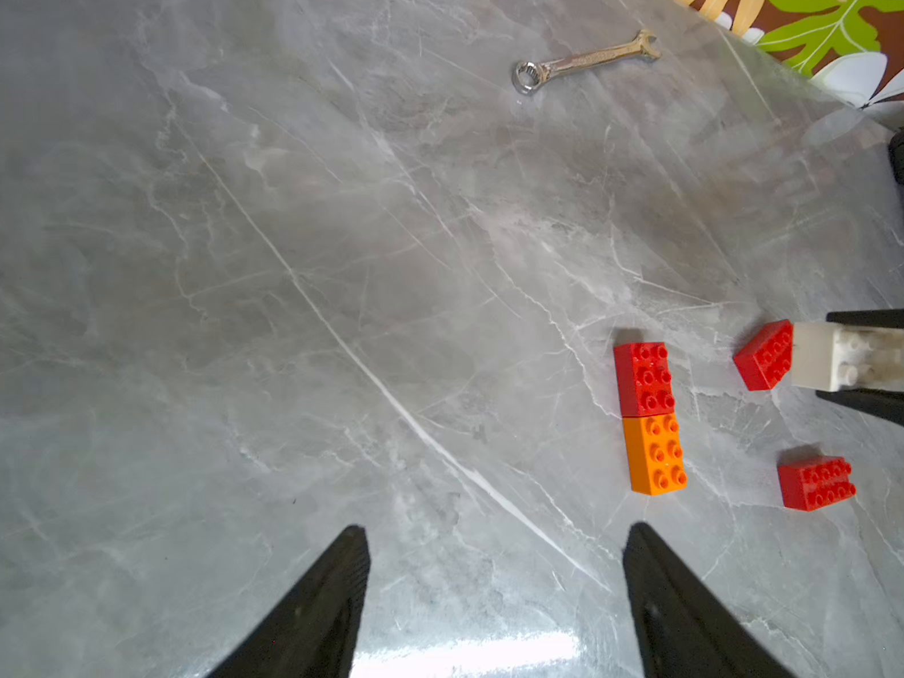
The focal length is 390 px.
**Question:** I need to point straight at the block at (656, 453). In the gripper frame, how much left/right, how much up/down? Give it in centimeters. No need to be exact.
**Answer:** right: 11, then down: 10

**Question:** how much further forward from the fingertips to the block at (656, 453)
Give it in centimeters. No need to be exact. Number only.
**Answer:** 13

